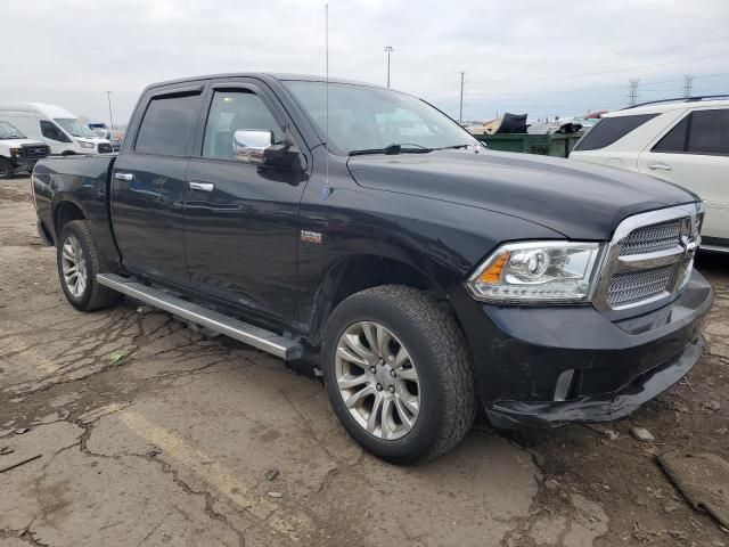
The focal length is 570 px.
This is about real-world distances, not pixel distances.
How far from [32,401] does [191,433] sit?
118cm

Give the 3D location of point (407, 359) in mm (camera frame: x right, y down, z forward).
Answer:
(198, 399, 2664)

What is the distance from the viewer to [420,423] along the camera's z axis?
8.43 ft

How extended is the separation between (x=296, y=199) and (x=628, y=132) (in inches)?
198

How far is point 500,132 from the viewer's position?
11102mm

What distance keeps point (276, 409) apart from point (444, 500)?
122cm

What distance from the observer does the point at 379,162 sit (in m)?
2.99

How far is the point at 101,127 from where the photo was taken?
41.2 meters

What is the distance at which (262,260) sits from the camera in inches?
128

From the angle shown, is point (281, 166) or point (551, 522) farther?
point (281, 166)

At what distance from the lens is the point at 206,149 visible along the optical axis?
3762 millimetres

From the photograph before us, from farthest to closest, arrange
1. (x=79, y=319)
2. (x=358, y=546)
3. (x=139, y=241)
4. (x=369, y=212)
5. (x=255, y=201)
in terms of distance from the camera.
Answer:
(x=79, y=319), (x=139, y=241), (x=255, y=201), (x=369, y=212), (x=358, y=546)

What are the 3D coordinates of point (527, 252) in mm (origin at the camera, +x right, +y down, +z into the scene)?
(649, -84, 2279)

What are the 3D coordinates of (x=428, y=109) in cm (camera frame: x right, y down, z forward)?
(48, -121, 425)

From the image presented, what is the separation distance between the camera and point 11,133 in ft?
67.3

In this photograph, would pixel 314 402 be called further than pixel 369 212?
Yes

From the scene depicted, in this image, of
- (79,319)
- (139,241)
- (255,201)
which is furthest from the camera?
(79,319)

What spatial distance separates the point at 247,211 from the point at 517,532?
2130 millimetres

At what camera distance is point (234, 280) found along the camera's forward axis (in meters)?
3.51

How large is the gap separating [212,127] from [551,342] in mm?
2640

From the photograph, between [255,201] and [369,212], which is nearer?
[369,212]

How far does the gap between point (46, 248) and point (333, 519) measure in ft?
24.9

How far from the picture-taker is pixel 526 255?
7.48 feet
